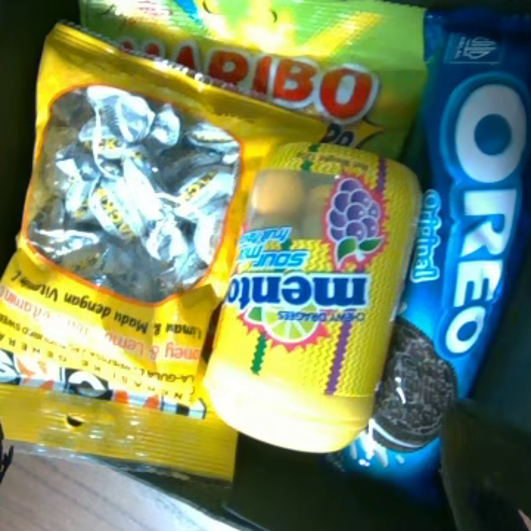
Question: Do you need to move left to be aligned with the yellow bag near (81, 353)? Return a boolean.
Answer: true

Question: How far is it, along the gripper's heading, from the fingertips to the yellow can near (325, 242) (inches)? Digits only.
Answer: 2.2

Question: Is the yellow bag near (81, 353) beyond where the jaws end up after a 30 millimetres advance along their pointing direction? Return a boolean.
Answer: true

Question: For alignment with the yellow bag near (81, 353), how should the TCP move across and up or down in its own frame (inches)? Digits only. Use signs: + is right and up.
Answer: -1.8, -1.0

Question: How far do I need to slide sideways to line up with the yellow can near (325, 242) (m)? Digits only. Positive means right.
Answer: 0.032

